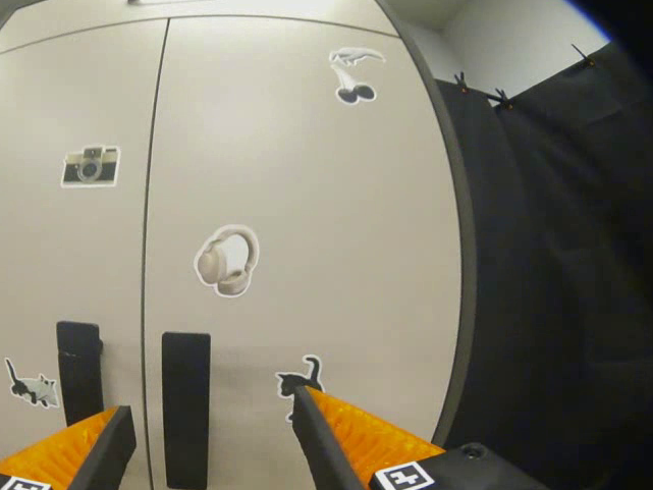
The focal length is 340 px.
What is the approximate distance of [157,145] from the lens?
0.215 m

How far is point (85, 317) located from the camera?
180 millimetres

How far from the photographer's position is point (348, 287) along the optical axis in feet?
0.784

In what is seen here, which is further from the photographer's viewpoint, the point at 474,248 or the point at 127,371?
the point at 474,248

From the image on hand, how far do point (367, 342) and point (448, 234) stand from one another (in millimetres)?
122

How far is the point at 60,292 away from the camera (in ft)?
0.577

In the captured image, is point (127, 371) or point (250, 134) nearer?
point (127, 371)

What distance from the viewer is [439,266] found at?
10.34 inches

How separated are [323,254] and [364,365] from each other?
100 millimetres

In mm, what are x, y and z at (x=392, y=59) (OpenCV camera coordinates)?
(94, -221, 298)

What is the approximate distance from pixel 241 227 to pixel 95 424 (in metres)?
0.170

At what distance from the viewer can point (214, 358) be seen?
0.673ft

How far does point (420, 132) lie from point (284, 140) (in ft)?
0.427

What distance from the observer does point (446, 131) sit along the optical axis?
0.949 feet

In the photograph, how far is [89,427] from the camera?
0.281ft

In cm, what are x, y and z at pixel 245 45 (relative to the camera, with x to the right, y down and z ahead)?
(-5.6, -21.9, 25.5)

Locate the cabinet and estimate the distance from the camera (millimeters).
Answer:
(266, 196), 232 millimeters
